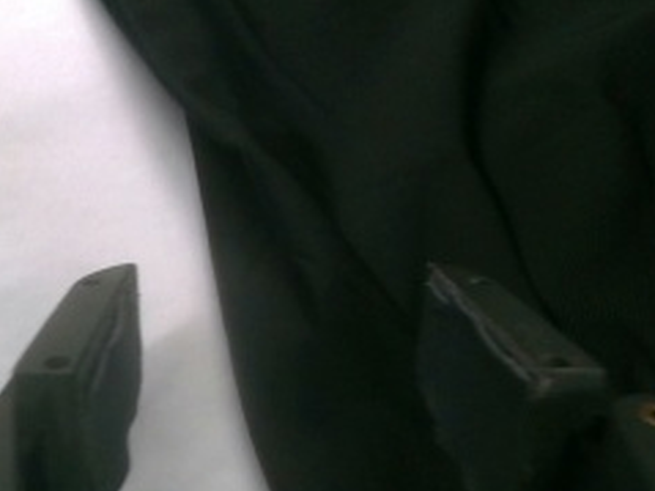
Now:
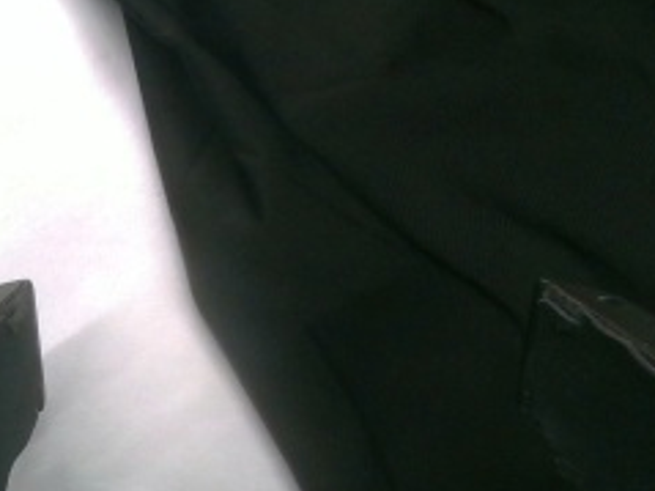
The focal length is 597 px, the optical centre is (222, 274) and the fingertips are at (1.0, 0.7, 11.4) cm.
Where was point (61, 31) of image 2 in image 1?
[122, 126]
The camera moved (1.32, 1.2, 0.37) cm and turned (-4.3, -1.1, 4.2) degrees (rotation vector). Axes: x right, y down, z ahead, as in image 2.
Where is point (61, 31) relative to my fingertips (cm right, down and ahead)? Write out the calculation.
Same point in image 1: (122, 126)
Lens distortion: small
Without the rotation = (122, 126) rotated by (4.3, 1.1, -4.2) degrees = (119, 86)
Disparity in x = 119 - 61 = 58 px
Pixels from centre = 119 - 222 = -103 px
Depth = (focal length * move right - pixels from centre * move ahead) / disparity = (597 * 1.32 - (-103) * 0.37) / 58 = (788.04 - (-38.11)) / 58 = 826.15 / 58 = 14.2 cm
Right of the camera = (x - centre x) * depth / focal length = (61 - 222) * 14.2 / 597 = -3.8 cm
Down from the camera = (y - centre y) * depth / focal length = (31 - 274) * 14.2 / 597 = -5.8 cm
From the fingertips = (right, down, depth) - fingertips = (-3.8, -5.8, 14.2) - (1.0, 0.7, 11.4) = (-4.8, -6.5, 2.8) cm
Would closing now pinch that exact spot? no
